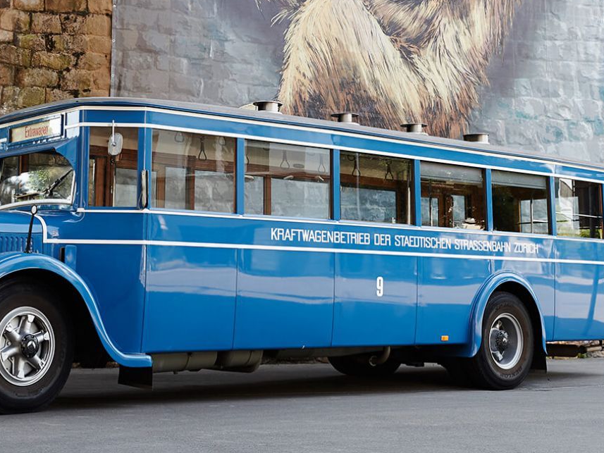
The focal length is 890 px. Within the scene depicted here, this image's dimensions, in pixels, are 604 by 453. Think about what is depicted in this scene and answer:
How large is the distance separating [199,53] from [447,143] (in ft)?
14.8

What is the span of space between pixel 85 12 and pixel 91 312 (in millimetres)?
6407

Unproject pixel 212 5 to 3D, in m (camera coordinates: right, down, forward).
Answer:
(-1.30, -3.22, 12.87)

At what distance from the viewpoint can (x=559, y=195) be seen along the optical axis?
35.7ft

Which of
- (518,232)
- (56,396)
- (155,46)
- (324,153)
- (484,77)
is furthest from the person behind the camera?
(484,77)

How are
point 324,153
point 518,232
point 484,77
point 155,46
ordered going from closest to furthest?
point 324,153 → point 518,232 → point 155,46 → point 484,77

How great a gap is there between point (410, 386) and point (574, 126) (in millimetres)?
7515

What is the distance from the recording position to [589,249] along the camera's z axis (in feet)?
36.3

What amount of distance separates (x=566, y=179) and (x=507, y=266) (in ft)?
4.98

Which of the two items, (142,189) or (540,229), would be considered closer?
(142,189)

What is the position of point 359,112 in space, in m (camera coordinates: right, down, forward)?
(0.87, -1.76, 13.86)

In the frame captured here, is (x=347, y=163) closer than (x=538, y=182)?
Yes

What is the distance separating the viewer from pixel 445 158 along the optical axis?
9.70 m

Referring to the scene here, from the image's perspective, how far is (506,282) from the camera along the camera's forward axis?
33.6 feet

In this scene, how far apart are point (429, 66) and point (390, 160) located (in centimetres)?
584

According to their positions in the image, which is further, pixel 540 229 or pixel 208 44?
pixel 208 44

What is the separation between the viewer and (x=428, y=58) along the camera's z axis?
47.9ft

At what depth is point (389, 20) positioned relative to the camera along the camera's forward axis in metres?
14.3

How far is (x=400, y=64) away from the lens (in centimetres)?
1434

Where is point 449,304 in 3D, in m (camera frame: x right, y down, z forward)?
(1.53, 0.82, 9.62)

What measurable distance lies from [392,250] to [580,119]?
8.06 meters

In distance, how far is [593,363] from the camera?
47.0 ft

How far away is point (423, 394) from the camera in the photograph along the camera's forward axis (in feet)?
30.3
